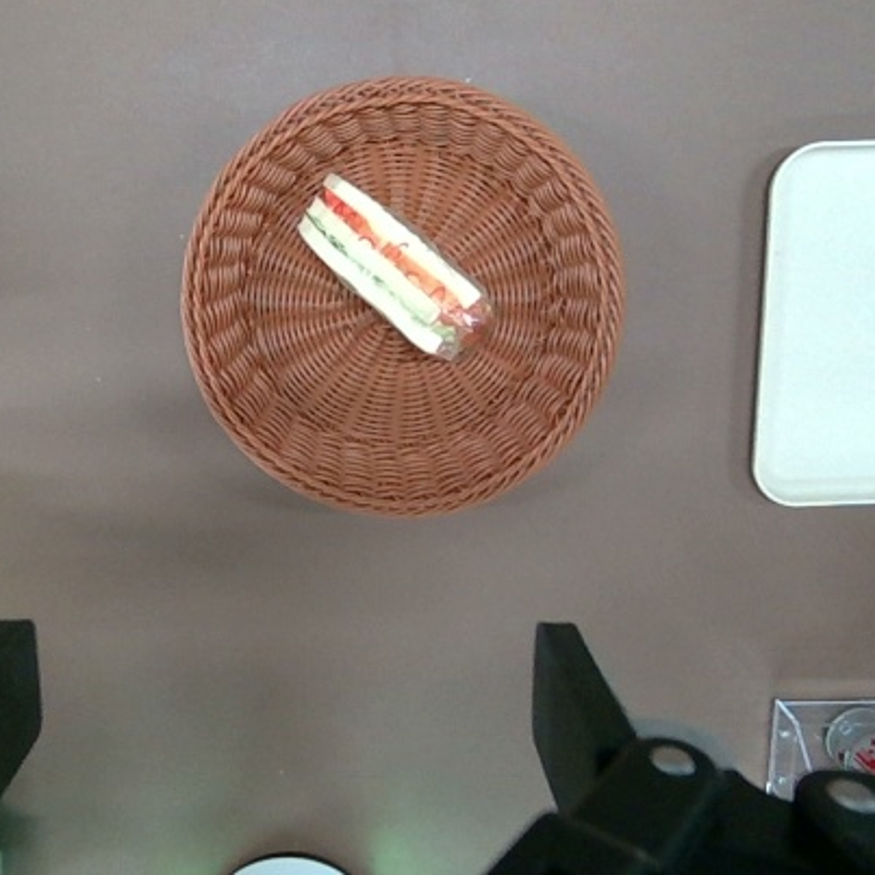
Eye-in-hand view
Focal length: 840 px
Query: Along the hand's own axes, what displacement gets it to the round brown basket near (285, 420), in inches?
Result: Move 1.4 in to the left, 2.4 in down and 17.5 in forward.
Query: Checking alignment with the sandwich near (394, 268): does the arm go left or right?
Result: Right.
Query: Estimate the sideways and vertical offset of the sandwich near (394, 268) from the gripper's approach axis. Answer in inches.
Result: Aligning the claw with the sandwich near (394, 268) in the end effector's frame takes 1.5 in to the right and 2.1 in up.
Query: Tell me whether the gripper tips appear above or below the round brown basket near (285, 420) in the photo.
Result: In the photo, the gripper tips are below the round brown basket near (285, 420).
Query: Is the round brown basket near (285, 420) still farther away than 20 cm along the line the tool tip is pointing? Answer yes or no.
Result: yes
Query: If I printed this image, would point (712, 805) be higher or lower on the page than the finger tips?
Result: In the image, point (712, 805) appears lower than the finger tips.
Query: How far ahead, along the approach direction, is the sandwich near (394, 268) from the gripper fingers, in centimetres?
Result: About 36.1 cm along the axis.
